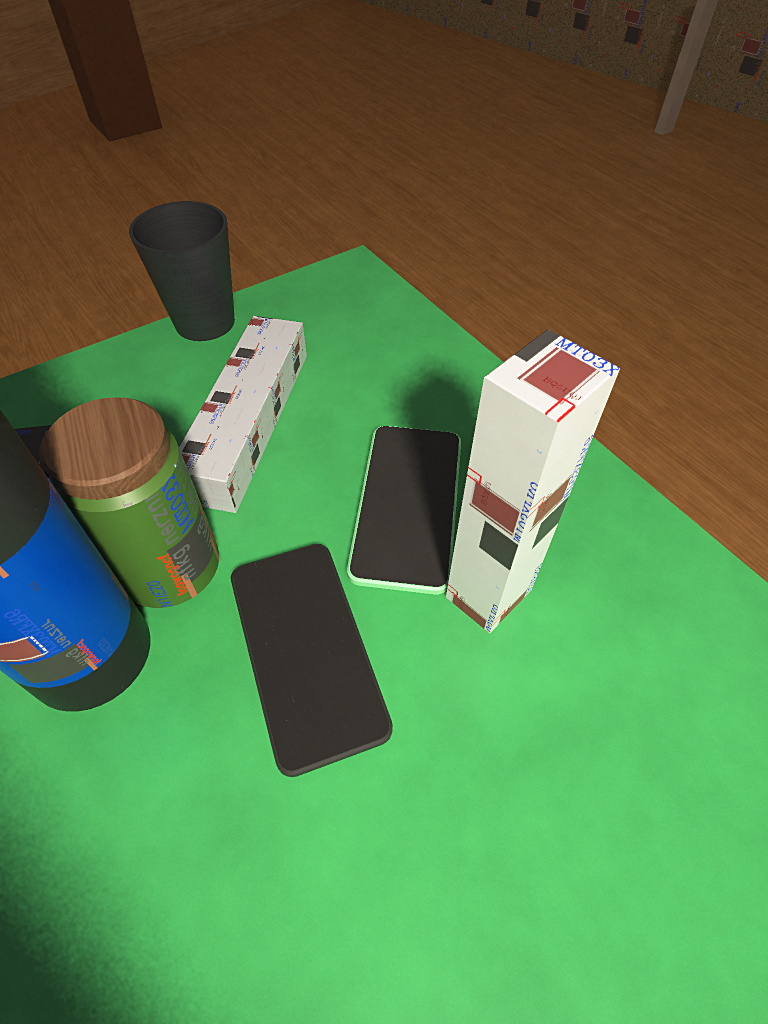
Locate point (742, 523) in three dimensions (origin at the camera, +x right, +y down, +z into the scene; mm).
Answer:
(917, 29, 1578)

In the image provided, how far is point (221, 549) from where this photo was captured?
0.440m

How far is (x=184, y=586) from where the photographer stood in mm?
397

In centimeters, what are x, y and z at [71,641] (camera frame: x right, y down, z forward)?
(-16.1, 6.7, 31.7)

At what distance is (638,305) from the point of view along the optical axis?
212.0 centimetres

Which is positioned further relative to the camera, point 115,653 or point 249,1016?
point 115,653

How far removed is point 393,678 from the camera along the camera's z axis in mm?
384

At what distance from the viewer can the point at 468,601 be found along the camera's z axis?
396 mm

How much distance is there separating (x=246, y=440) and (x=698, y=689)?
34.4 cm

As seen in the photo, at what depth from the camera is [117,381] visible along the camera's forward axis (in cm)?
54.4

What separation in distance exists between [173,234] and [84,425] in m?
0.303

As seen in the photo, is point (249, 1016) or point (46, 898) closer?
point (249, 1016)

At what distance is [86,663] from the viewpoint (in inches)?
13.26

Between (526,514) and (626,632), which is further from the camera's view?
(626,632)

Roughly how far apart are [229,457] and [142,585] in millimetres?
110

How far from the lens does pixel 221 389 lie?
48.3 cm

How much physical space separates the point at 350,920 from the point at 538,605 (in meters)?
0.214
